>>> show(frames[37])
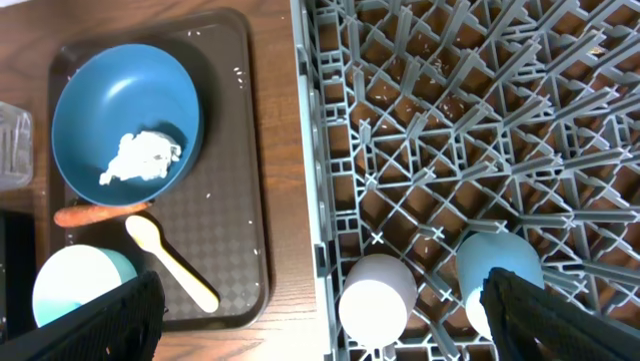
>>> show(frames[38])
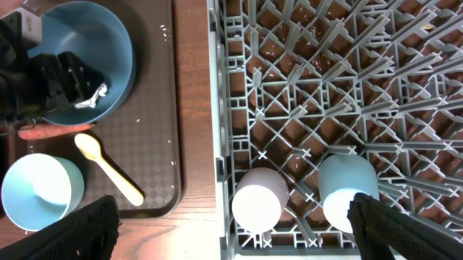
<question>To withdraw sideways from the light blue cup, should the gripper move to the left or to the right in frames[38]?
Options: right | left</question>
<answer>left</answer>
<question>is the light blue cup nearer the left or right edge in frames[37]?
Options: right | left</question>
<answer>left</answer>
